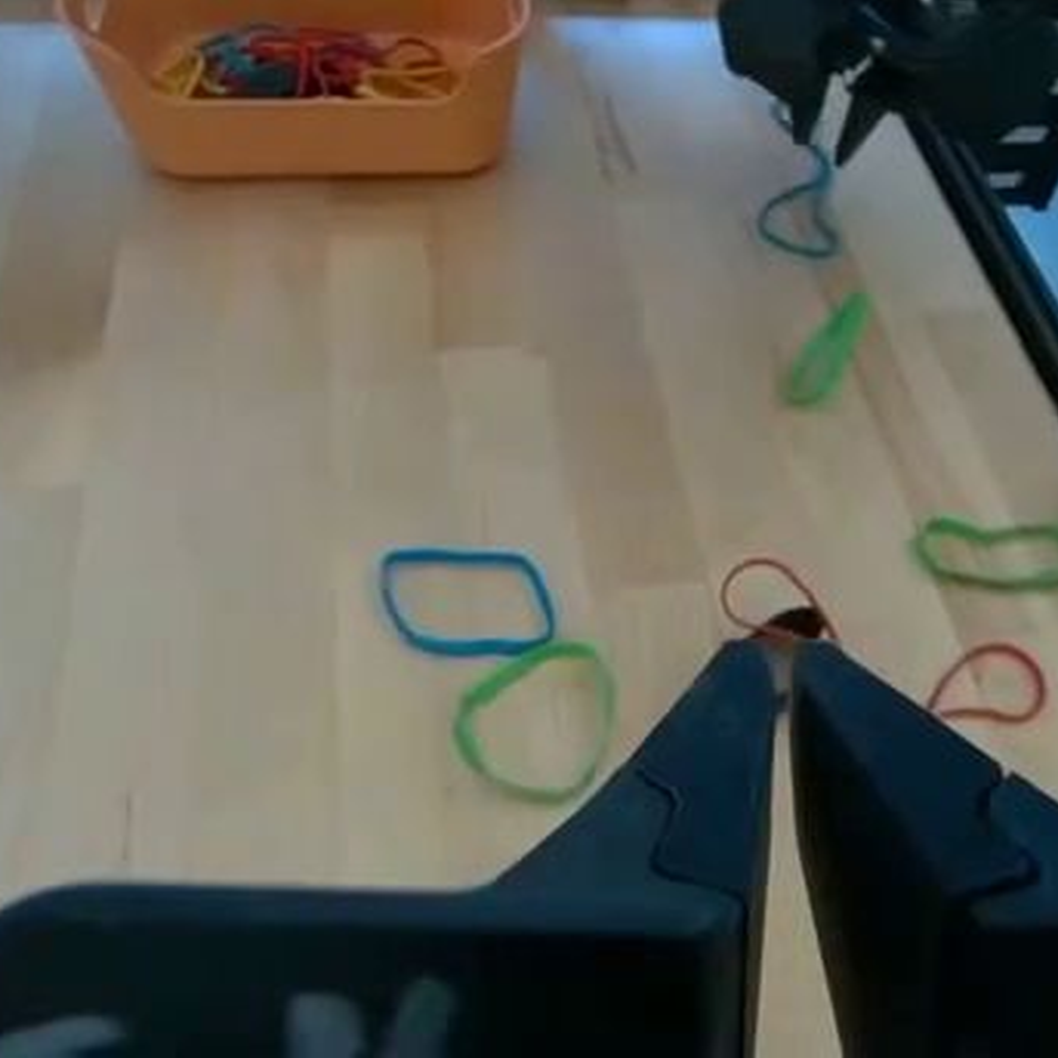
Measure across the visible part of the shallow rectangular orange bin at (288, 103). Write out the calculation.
Actual size ≈ 18.5 cm
Edges: (87, 63), (516, 63)
Size in the image = 516 − 87 = 429 px
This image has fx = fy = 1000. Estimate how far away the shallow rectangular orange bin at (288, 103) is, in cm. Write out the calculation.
Depth = focal length × actual size / size in the image = 1000 × 18.5 / 429 = 43.1 cm
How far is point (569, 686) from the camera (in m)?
0.362
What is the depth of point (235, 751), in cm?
33.5
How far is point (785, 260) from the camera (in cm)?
50.6
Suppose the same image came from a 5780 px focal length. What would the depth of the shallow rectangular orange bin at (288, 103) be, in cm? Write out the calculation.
Depth = focal length × actual size / size in the image = 5780 × 18.5 / 429 = 249.3 cm
